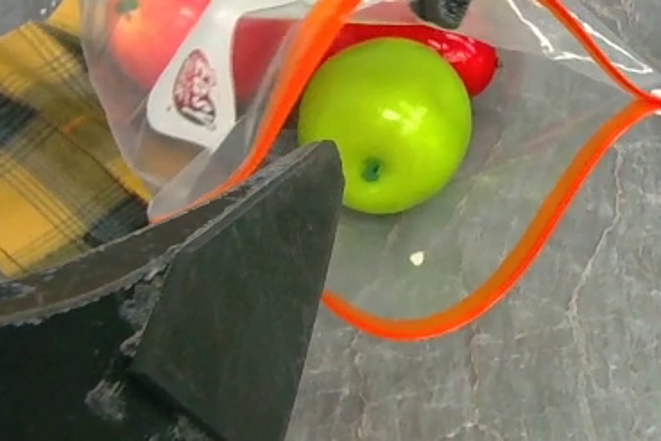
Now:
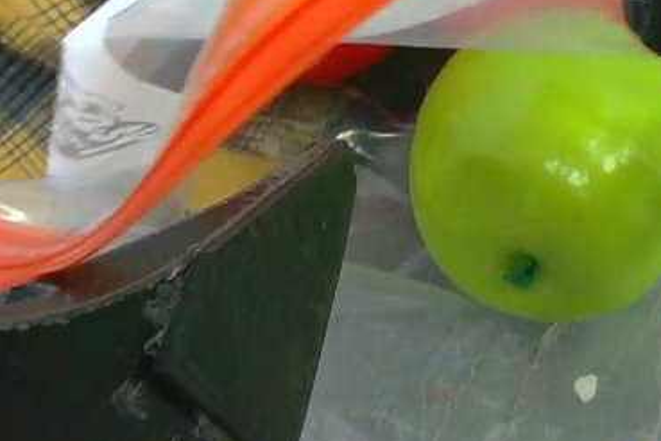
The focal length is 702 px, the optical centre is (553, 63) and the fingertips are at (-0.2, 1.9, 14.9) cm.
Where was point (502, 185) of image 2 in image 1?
[358, 123]
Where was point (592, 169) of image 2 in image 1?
[410, 114]
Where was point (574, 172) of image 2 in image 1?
[399, 116]
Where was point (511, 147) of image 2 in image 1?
[362, 103]
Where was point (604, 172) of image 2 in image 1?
[418, 114]
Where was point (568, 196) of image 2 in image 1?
[397, 129]
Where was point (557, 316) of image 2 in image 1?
[395, 211]
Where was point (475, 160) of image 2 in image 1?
[342, 110]
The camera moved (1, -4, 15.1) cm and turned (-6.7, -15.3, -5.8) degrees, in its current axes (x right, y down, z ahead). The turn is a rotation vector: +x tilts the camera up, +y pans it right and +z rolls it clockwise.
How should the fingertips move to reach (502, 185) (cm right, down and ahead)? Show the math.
Same point in image 1: (358, 123)
Lens distortion: small
Corrected for the turn = (358, 123) rotated by (6.7, 15.3, 5.8) degrees = (550, 30)
Shift in y = 30 - 185 = -155 px
Pixels from centre = 30 - 63 = -33 px
Depth = (focal length * move down - pixels from centre * move ahead) / shift = (702 * (-4) - (-33) * 15.1) / (-155) = (-2808 - (-498.3)) / (-155) = -2309.7 / (-155) = 14.9 cm
Right of the camera = (x - centre x) * depth / focal length = (502 - 553) * 14.9 / 702 = -1.1 cm
Down from the camera = (y - centre y) * depth / focal length = (185 - 63) * 14.9 / 702 = 2.6 cm
Offset = (right, down, depth) - fingertips = (-1.1, 2.6, 14.9) - (-0.2, 1.9, 14.9) = (-0.9, 0.7, 0.0) cm
Is that point where the fingertips would close? yes
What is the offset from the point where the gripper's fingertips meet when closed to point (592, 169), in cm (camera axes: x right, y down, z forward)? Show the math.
Same point in image 1: (410, 114)
Lens distortion: small
Corrected for the turn = (410, 114) rotated by (6.7, 15.3, 5.8) degrees = (599, 26)
Shift in y = 26 - 169 = -143 px
Pixels from centre = 26 - 63 = -37 px
Depth = (focal length * move down - pixels from centre * move ahead) / shift = (702 * (-4) - (-37) * 15.1) / (-143) = (-2808 - (-558.7)) / (-143) = -2249.3 / (-143) = 15.7 cm
Right of the camera = (x - centre x) * depth / focal length = (592 - 553) * 15.7 / 702 = 0.9 cm
Down from the camera = (y - centre y) * depth / focal length = (169 - 63) * 15.7 / 702 = 2.4 cm
Offset = (right, down, depth) - fingertips = (0.9, 2.4, 15.7) - (-0.2, 1.9, 14.9) = (1.1, 0.5, 0.8) cm
Is that point where the fingertips would close? yes
